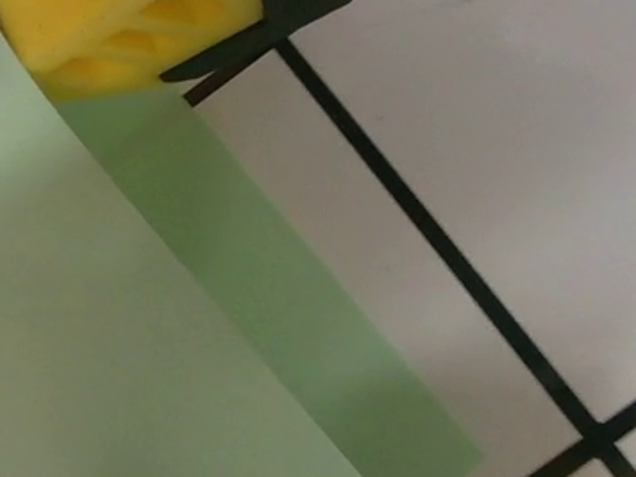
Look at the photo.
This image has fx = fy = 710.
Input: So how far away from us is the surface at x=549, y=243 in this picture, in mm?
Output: It's roughly 131 mm from the lens.
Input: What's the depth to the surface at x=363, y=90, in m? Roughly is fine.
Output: Estimated at 0.14 m.
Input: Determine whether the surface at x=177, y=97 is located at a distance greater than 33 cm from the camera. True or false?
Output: false
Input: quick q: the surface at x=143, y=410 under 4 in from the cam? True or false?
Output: false
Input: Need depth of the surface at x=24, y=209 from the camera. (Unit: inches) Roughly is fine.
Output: Roughly 6 in from the viewpoint.
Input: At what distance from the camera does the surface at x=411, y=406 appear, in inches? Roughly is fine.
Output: Roughly 5 in from the viewpoint.
